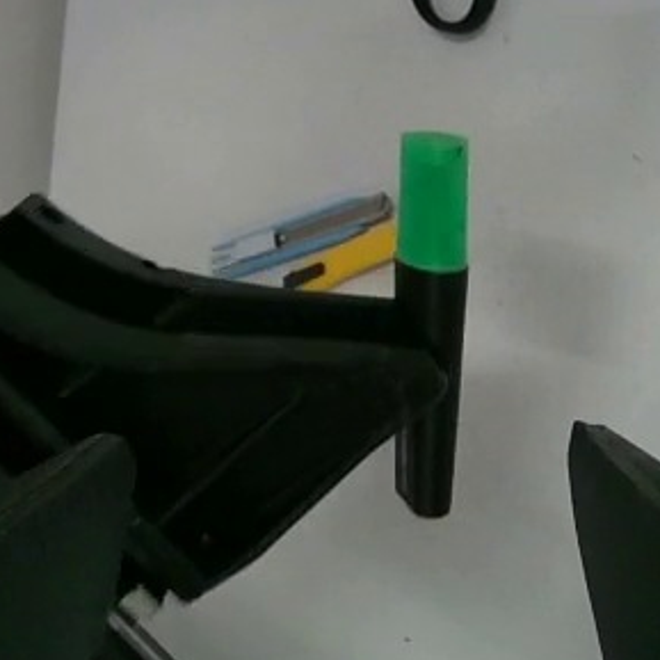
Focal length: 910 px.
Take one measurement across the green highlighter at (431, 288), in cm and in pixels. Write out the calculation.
True size ~ 10.4 cm
Edges: (431, 133), (431, 517)
Apparent size = 517 - 133 = 384 px
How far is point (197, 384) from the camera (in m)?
0.211
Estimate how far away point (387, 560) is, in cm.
39.8
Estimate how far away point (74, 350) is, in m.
0.201
